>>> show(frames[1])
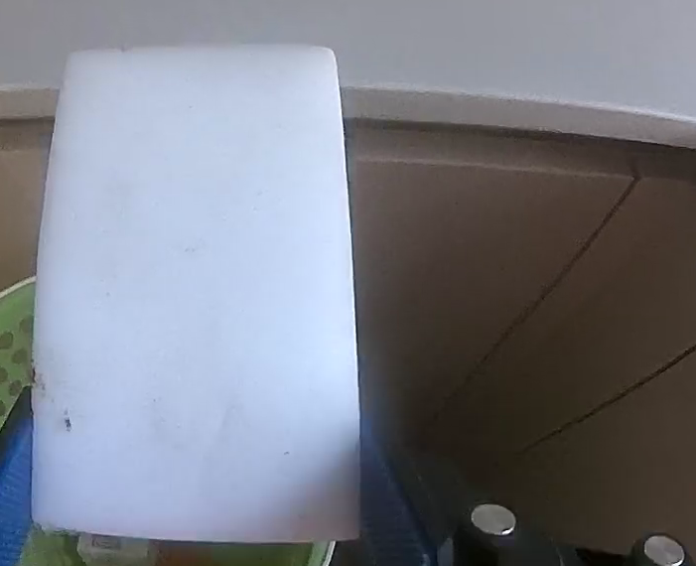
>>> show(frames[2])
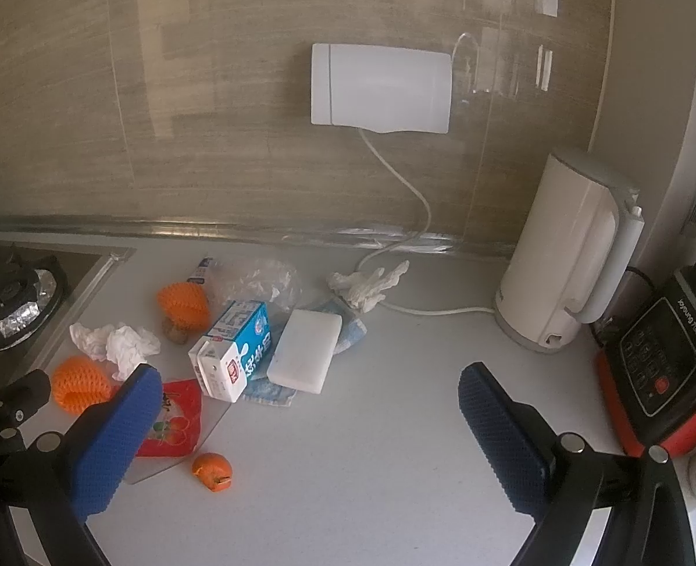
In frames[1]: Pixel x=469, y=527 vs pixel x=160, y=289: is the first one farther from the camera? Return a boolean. false
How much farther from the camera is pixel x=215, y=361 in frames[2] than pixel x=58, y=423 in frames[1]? 222 mm
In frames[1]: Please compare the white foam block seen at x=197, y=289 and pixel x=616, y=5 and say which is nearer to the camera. the white foam block seen at x=197, y=289
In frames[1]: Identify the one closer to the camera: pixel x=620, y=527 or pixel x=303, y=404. pixel x=303, y=404
